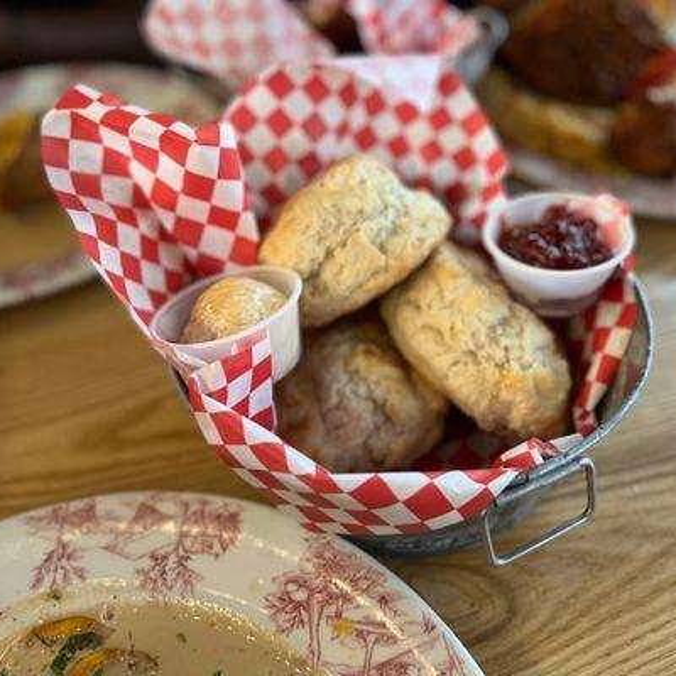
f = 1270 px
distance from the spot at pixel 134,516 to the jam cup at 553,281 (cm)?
It comes to 20.5 cm.
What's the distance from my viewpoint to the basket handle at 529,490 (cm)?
Maybe 49.1 cm.
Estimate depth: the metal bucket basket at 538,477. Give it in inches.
Roughly 19.3 in.
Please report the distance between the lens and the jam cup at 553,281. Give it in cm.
I'd estimate 54.8 cm.
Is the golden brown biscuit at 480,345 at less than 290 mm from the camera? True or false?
false
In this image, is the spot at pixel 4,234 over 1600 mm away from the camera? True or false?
false
